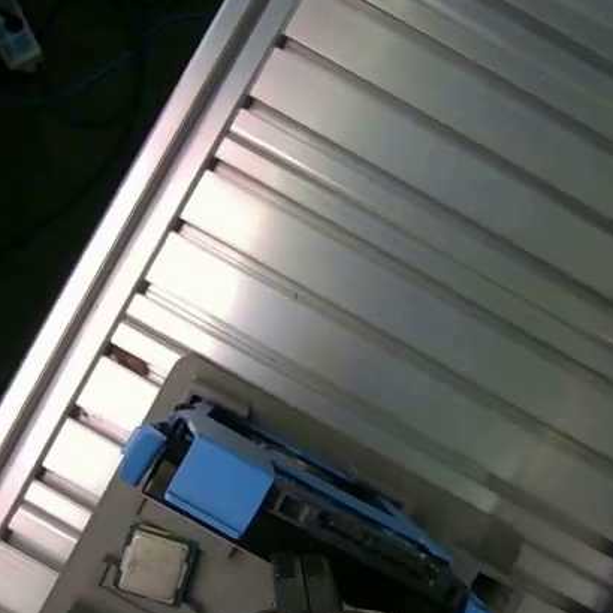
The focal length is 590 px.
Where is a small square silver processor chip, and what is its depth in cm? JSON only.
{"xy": [156, 562], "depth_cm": 31.1}
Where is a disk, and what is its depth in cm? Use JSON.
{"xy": [277, 489], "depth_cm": 17.6}
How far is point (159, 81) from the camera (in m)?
1.176
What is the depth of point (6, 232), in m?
1.156
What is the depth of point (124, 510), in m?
0.322
